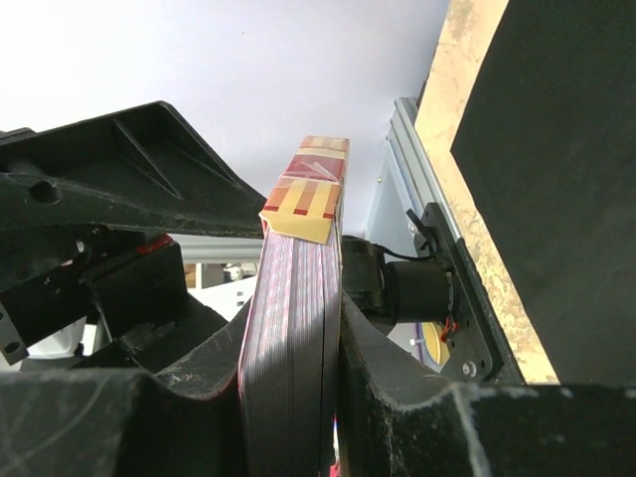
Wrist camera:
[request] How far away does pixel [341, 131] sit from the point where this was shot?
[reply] 64.8 cm.
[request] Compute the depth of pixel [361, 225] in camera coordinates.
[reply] The depth is 80.1 cm.
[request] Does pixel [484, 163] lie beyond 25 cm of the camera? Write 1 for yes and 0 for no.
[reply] 1
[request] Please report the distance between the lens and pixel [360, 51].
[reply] Its depth is about 55.5 cm.
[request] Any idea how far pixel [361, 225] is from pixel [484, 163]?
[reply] About 41.9 cm.
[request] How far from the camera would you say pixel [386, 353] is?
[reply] It's about 8.9 cm away.
